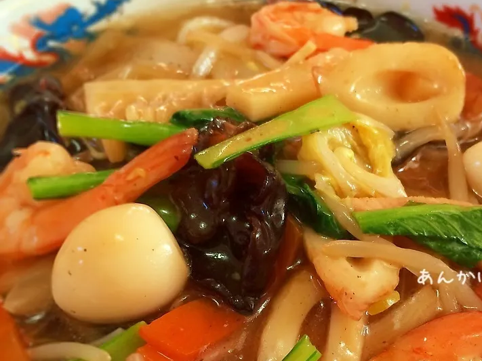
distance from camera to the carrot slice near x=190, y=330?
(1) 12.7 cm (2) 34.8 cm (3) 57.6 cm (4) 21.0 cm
(4) 21.0 cm
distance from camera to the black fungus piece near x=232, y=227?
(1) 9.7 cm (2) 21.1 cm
(2) 21.1 cm
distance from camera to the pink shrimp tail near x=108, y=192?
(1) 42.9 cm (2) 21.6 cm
(2) 21.6 cm
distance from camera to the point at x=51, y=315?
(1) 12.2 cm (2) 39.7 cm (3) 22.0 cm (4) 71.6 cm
(3) 22.0 cm
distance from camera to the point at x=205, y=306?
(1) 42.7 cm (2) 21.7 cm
(2) 21.7 cm
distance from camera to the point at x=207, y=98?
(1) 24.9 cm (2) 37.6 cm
(1) 24.9 cm
